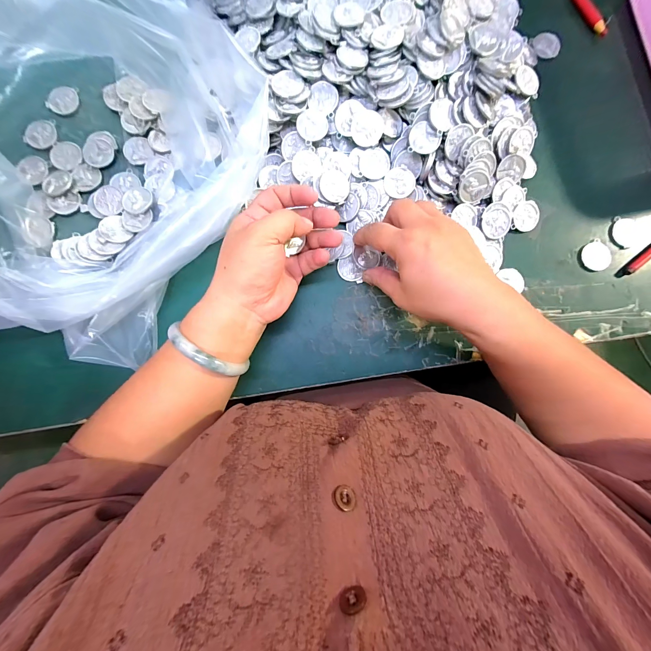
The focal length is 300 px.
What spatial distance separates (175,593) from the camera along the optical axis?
0.13 meters

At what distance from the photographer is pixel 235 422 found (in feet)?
0.68

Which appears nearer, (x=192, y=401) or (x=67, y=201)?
(x=192, y=401)

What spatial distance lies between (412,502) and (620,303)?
0.32 m

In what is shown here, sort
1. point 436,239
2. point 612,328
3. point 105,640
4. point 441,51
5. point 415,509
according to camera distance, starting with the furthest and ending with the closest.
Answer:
1. point 612,328
2. point 441,51
3. point 436,239
4. point 415,509
5. point 105,640

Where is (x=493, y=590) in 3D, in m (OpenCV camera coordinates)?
(0.074, 0.118, 0.132)

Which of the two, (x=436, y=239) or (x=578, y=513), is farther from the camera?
(x=436, y=239)

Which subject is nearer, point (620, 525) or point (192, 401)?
point (620, 525)

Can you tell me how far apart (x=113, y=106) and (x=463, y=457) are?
0.44 m

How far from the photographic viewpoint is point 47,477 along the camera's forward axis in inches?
7.66

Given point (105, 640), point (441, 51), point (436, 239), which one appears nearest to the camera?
point (105, 640)

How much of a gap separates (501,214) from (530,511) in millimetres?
259

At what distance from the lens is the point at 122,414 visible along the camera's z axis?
0.22 metres

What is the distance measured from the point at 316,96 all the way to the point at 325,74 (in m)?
0.02

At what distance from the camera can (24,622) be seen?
11.8cm

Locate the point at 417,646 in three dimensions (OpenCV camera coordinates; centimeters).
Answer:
(3.8, 13.2, 12.2)

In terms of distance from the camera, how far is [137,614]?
12.3 centimetres

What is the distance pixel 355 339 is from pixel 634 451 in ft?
0.72

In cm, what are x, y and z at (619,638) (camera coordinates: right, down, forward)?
(11.2, 11.9, 11.3)

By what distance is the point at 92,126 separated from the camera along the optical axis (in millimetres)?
305

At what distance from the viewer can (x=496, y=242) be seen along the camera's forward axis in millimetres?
302

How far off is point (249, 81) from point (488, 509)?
1.130 feet

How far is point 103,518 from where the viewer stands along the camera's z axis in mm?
181
